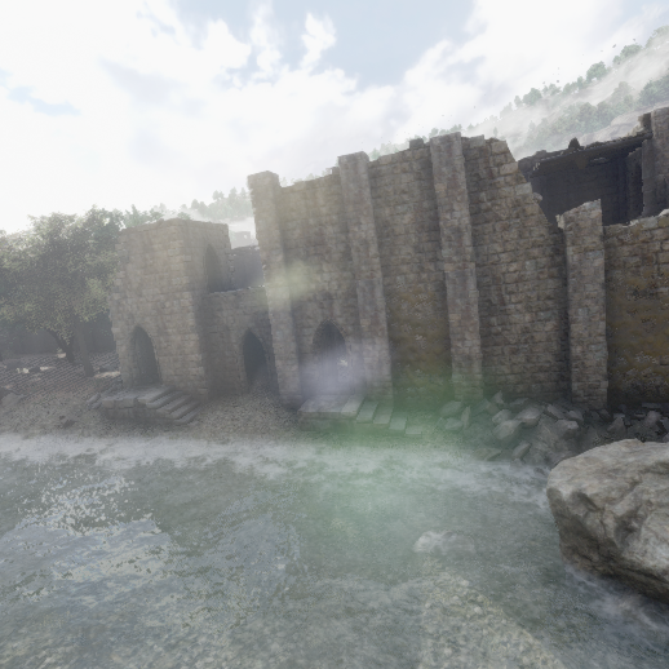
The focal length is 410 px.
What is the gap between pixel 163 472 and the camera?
62.1ft

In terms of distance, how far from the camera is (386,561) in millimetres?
13127

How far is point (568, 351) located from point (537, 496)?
700 centimetres

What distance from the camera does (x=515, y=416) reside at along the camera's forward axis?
1880cm

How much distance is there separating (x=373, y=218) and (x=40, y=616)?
19.1 metres

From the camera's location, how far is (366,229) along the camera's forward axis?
20.1m

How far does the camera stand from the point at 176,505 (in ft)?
54.2

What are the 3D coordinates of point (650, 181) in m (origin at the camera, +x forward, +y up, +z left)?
(21.14, 7.59, -15.47)

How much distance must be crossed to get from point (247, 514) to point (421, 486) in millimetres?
6830

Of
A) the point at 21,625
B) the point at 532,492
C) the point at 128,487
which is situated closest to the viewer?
the point at 21,625

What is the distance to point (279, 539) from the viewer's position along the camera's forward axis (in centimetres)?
1430

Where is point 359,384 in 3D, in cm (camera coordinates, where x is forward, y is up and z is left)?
(2216, -260, -127)

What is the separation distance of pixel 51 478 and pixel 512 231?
24.2m

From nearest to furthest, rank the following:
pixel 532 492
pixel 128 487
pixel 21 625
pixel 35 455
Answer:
pixel 21 625, pixel 532 492, pixel 128 487, pixel 35 455

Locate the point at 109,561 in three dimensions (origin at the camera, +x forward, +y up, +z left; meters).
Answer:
(13.73, -7.63, 7.64)

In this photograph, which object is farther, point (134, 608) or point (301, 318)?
point (301, 318)

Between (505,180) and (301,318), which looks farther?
(301,318)

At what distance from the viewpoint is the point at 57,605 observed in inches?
474

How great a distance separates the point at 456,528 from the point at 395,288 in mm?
10896

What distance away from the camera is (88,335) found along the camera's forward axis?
41.8m

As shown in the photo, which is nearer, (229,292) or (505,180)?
(505,180)

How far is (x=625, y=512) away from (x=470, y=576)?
14.6ft

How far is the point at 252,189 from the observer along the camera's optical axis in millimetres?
21254
